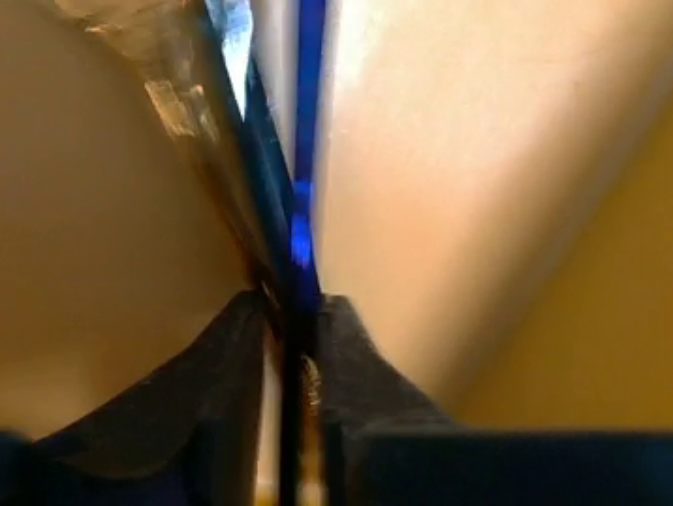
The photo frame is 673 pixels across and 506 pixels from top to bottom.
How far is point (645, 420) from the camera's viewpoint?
0.141 metres

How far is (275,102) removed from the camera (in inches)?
5.22

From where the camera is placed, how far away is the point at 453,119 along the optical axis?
0.495ft

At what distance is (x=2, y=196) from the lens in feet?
0.432

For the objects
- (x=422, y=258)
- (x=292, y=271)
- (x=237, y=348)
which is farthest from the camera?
(x=422, y=258)

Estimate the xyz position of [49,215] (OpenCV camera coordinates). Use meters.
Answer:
(-0.053, -0.007, 0.135)

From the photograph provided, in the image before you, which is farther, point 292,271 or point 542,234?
point 542,234

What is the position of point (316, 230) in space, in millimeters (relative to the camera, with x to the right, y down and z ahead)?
(-4, -5, 154)

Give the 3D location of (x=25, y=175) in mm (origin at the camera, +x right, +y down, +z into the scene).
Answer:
(-56, -14, 131)

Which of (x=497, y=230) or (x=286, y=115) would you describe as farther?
(x=497, y=230)

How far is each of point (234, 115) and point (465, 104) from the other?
52 mm

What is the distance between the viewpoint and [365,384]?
0.096m

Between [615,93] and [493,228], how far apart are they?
0.128 ft

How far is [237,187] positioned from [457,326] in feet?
0.235

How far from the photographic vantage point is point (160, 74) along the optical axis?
4.67 inches

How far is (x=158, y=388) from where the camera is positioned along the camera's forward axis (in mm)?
101

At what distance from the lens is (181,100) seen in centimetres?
12.1

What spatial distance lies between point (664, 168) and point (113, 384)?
0.396 feet

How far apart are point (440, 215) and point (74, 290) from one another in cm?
7.8

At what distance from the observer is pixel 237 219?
0.136 meters

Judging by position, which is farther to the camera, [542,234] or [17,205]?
[542,234]

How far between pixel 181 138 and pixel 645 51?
100mm

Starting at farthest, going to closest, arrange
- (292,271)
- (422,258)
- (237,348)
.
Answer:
(422,258)
(292,271)
(237,348)
